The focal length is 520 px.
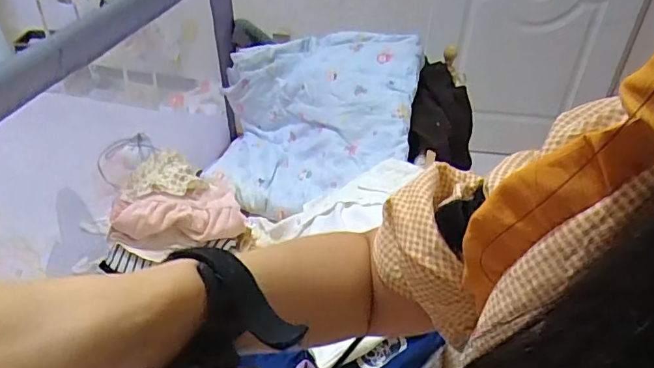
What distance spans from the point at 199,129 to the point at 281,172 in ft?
1.346

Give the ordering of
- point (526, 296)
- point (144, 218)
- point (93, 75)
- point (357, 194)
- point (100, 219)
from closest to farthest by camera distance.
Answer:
point (526, 296) < point (357, 194) < point (144, 218) < point (100, 219) < point (93, 75)

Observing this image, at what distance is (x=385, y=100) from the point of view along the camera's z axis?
111.7 cm

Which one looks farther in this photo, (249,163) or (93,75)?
(93,75)

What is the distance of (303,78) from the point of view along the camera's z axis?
4.065 ft

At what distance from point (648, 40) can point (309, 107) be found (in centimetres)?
160.7

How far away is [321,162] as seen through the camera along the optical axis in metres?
1.138

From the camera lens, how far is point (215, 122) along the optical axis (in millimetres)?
1496

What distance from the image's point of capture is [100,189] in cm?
131.7

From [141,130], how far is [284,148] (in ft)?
1.515

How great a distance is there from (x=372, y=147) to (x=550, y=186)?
863 millimetres

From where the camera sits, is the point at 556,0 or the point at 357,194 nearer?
the point at 357,194

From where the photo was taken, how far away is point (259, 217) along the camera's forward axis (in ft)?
3.937

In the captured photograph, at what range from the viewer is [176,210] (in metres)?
1.018

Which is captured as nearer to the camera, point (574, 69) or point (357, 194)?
point (357, 194)

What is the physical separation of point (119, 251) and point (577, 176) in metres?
0.948

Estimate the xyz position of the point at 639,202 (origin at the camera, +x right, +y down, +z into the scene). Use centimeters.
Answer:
(13.0, 0.8, 21.5)

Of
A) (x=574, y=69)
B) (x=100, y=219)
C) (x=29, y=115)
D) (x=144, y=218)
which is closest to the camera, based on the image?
(x=144, y=218)

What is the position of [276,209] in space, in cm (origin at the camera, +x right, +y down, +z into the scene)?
(-11.6, 5.8, 118.6)

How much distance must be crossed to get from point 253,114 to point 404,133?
0.490 metres

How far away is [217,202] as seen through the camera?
3.590 ft

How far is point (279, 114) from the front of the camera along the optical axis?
1.336 meters

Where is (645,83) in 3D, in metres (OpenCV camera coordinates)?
(0.136, -0.043, 0.221)
